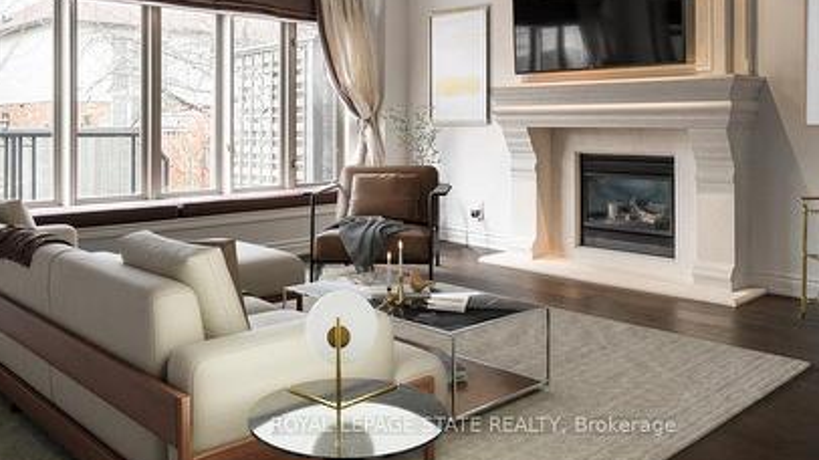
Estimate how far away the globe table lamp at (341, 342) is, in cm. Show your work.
Edge pixels: (342, 288), (342, 409)
True size ≈ 29.5 cm
Apparent size = 409 − 288 = 121 px
Focal length ≈ 730 px
Depth = focal length × true size ÷ apparent size = 730 × 29.5 ÷ 121 = 178.0 cm
